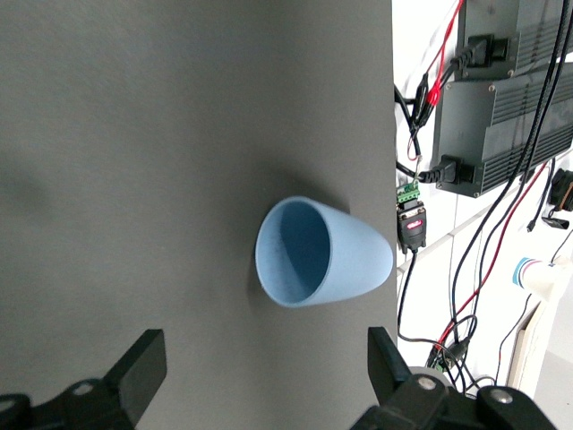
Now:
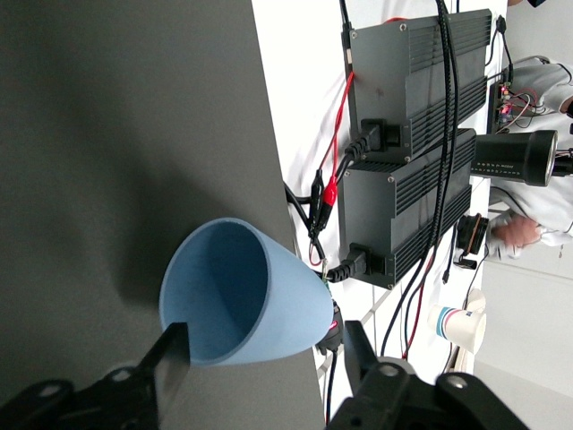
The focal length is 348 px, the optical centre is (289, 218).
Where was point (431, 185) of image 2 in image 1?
[530, 108]
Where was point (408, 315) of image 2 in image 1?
[487, 249]
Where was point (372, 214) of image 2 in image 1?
[468, 125]
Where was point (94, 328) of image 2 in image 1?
[256, 156]
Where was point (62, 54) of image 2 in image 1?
out of view
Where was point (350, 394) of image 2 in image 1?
[422, 303]
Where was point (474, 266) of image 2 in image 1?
[564, 226]
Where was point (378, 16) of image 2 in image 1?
out of view
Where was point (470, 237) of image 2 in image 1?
[565, 192]
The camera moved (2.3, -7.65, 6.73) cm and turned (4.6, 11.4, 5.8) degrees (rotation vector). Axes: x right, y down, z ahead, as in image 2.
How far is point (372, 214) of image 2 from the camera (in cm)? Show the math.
In image 1: (468, 125)
Lens distortion: small
With the camera's turn undone = (468, 125) rotated by (-4.6, -11.4, -5.8) degrees = (378, 147)
Shift in y = 147 − 214 = -67 px
Pixels from centre = 147 − 218 = -71 px
Depth = (focal length × move down − pixels from centre × move ahead) / shift = (348 × (-7.65) − (-71) × 6.73) / (-67) = (-2662.2 − (-477.83)) / (-67) = -2184.37 / (-67) = 32.6 cm
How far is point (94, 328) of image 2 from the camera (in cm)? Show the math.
In image 1: (256, 156)
Lens distortion: small
With the camera's turn undone = (256, 156) rotated by (-4.6, -11.4, -5.8) degrees = (180, 190)
Shift in y = 190 − 328 = -138 px
Pixels from centre = 190 − 218 = -28 px
Depth = (focal length × move down − pixels from centre × move ahead) / shift = (348 × (-7.65) − (-28) × 6.73) / (-138) = (-2662.2 − (-188.44)) / (-138) = -2473.76 / (-138) = 17.9 cm
